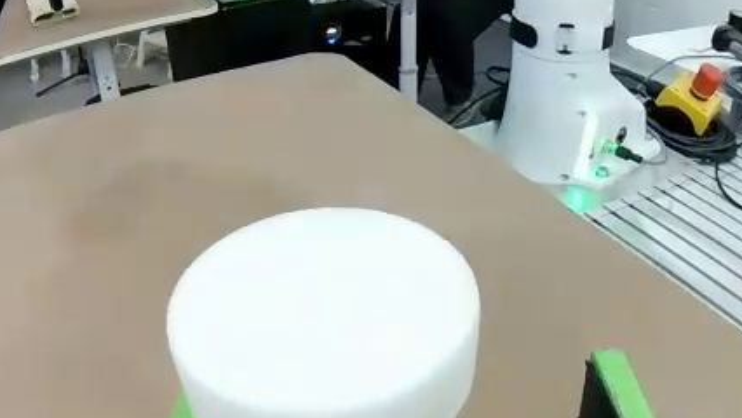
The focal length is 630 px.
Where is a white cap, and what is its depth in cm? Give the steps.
Pixel: (323, 328)
Edges: (169, 340), (476, 340)
Size in the image = 476 − 169 = 307 px
Actual size ≈ 5.2 cm
Depth = focal length × actual size / size in the image = 630 × 5.2 / 307 = 10.7 cm
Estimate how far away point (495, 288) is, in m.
0.361
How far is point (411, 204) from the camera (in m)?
0.443
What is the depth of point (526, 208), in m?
0.434
